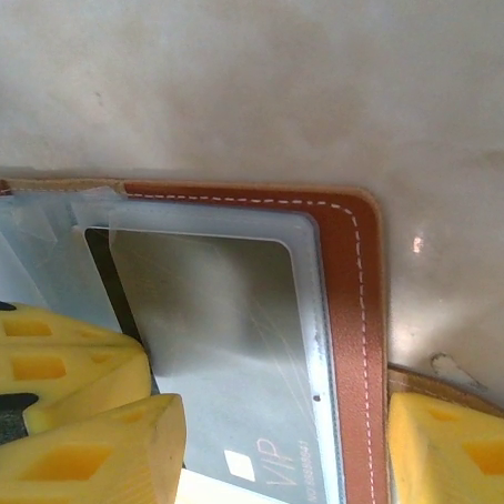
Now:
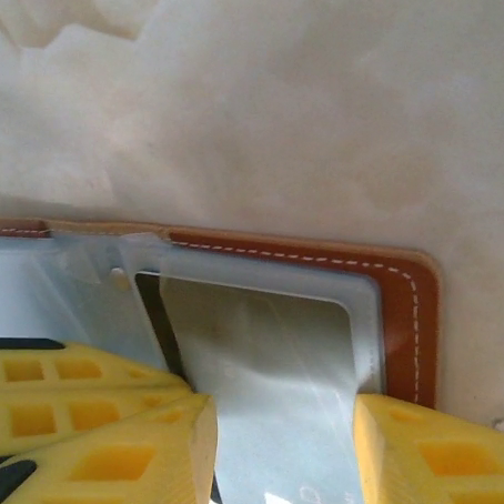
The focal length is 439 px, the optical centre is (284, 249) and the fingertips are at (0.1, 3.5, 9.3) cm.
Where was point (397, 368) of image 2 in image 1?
[342, 308]
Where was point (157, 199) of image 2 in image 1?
[108, 151]
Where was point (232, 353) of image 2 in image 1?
[182, 305]
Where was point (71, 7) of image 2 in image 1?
out of view
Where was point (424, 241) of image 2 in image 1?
[357, 175]
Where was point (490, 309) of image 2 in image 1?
[419, 240]
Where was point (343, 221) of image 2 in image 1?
[282, 160]
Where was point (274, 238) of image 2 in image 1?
[222, 182]
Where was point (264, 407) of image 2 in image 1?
[217, 360]
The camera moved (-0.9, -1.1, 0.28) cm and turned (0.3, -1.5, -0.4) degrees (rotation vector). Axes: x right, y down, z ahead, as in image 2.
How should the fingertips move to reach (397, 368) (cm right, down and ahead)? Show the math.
Same point in image 1: (342, 308)
Lens distortion: small
With the camera's turn undone = (342, 308) rotated by (-0.3, 1.5, 0.4) degrees = (353, 311)
Disparity in y = 311 - 368 = -57 px
Pixels from centre = 311 - 249 = 62 px
Depth = (focal length * move down - pixels from centre * move ahead) / disparity = (439 * (-1.1) - 62 * 0.28) / (-57) = (-482.9 - 17.36) / (-57) = -500.26 / (-57) = 8.8 cm
Right of the camera = (x - centre x) * depth / focal length = (397 - 284) * 8.8 / 439 = 2.3 cm
Down from the camera = (y - centre y) * depth / focal length = (368 - 249) * 8.8 / 439 = 2.4 cm
Offset = (right, down, depth) - fingertips = (2.3, 2.4, 8.8) - (0.1, 3.5, 9.3) = (2.2, -1.1, -0.5) cm
Would the fingertips close on that exact spot? maybe
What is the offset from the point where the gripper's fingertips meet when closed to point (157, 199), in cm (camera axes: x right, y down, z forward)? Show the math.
Same point in image 1: (108, 151)
Lens distortion: small
With the camera's turn undone = (108, 151) rotated by (-0.3, 1.5, 0.4) degrees = (122, 153)
Disparity in y = 153 - 199 = -46 px
Pixels from centre = 153 - 249 = -96 px
Depth = (focal length * move down - pixels from centre * move ahead) / disparity = (439 * (-1.1) - (-96) * 0.28) / (-46) = (-482.9 - (-26.88)) / (-46) = -456.02 / (-46) = 9.9 cm
Right of the camera = (x - centre x) * depth / focal length = (157 - 284) * 9.9 / 439 = -2.9 cm
Down from the camera = (y - centre y) * depth / focal length = (199 - 249) * 9.9 / 439 = -1.1 cm
Offset = (right, down, depth) - fingertips = (-2.9, -1.1, 9.9) - (0.1, 3.5, 9.3) = (-3.0, -4.6, 0.6) cm
Would the fingertips close on that exact spot? no
